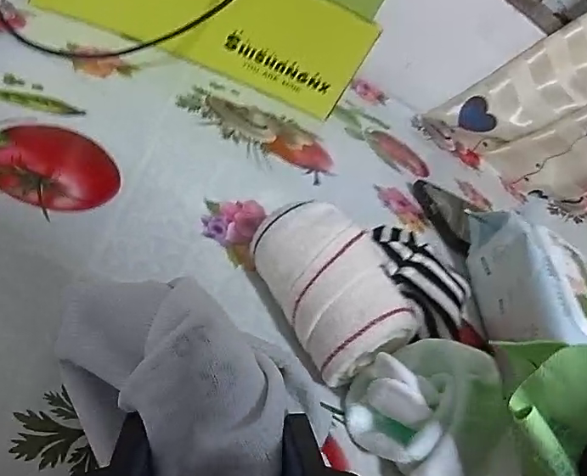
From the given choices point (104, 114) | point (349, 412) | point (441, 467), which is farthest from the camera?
point (104, 114)

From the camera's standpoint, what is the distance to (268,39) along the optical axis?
1.304 ft

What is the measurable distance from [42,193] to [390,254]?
0.168 meters

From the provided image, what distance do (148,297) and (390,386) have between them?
102 mm

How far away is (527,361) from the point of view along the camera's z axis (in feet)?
0.503

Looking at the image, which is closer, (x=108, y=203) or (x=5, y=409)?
(x=5, y=409)

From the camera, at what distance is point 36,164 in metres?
0.218

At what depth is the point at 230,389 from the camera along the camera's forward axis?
11.0 centimetres

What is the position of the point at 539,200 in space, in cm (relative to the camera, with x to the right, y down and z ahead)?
(35.0, -6.0, 68.3)

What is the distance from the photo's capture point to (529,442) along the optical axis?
0.472 ft

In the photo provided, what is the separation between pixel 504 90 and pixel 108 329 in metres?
0.595

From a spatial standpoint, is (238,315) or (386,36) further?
(386,36)

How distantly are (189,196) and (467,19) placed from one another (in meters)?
0.469

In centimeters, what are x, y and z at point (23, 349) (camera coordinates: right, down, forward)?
(-8.7, 3.5, 15.1)

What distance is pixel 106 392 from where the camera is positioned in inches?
4.63

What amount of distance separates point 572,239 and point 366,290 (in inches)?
21.85

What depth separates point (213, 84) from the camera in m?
0.387

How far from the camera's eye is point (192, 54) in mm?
398

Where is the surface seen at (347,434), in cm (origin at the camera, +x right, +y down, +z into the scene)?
(2.3, 7.8, 19.8)

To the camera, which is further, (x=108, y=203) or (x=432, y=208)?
(x=432, y=208)

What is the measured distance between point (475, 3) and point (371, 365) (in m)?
0.521

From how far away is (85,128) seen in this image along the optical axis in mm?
259

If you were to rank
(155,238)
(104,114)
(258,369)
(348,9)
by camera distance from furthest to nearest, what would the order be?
(348,9) > (104,114) > (155,238) > (258,369)
